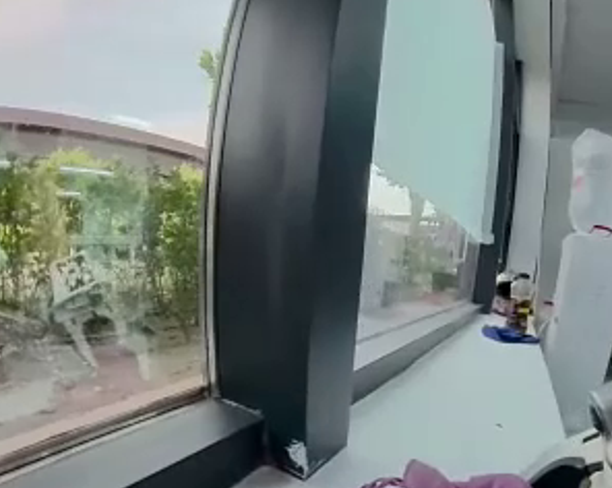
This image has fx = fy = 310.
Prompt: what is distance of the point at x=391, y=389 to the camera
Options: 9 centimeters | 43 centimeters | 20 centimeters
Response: 43 centimeters

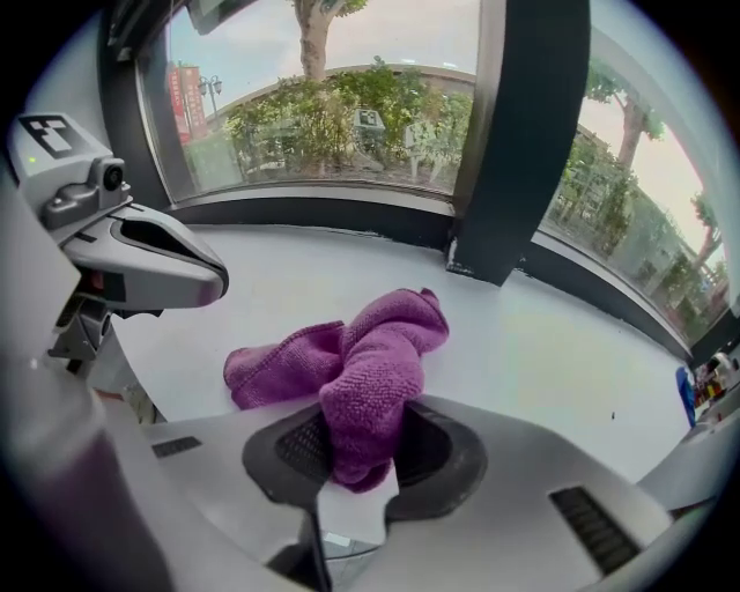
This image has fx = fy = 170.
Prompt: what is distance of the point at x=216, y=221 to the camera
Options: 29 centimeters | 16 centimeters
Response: 29 centimeters

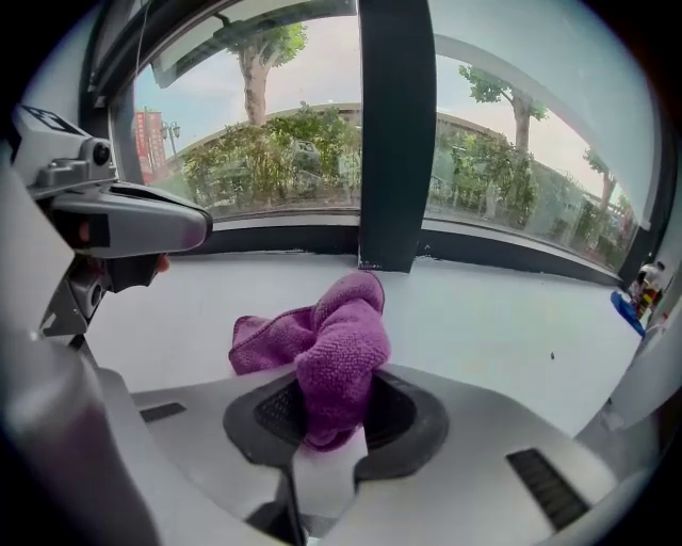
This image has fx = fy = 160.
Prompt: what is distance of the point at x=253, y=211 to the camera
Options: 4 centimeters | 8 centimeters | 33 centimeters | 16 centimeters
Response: 33 centimeters

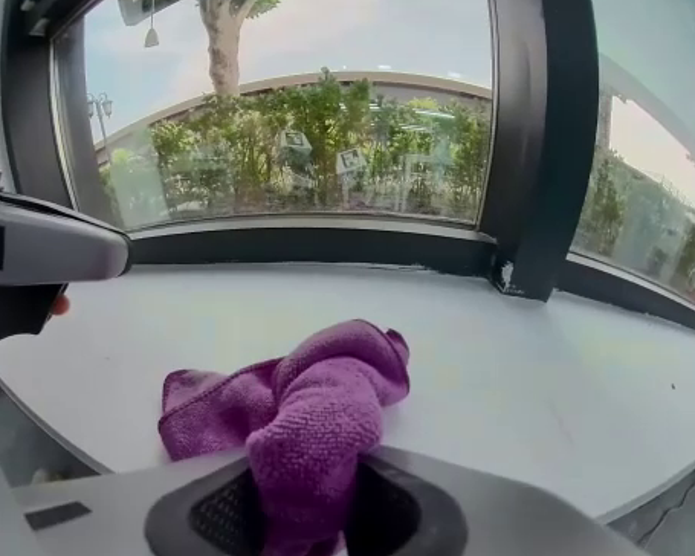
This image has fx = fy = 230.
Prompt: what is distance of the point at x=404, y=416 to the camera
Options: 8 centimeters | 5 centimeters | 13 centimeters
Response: 13 centimeters

